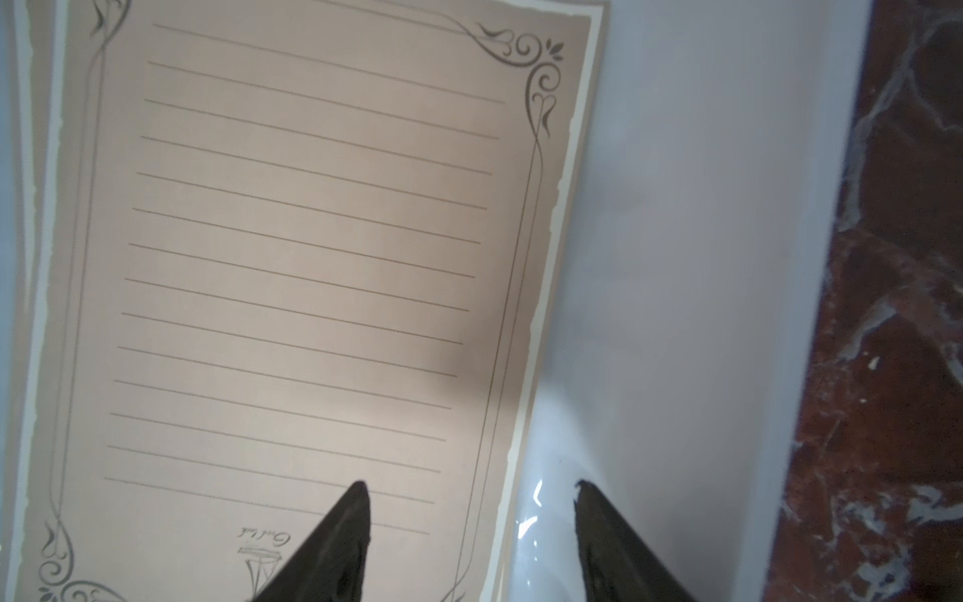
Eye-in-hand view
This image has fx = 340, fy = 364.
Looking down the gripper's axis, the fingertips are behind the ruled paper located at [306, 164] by 6.6 centimeters.
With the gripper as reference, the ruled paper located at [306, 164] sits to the left.
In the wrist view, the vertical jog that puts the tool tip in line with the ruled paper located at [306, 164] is 7.5 centimeters up.
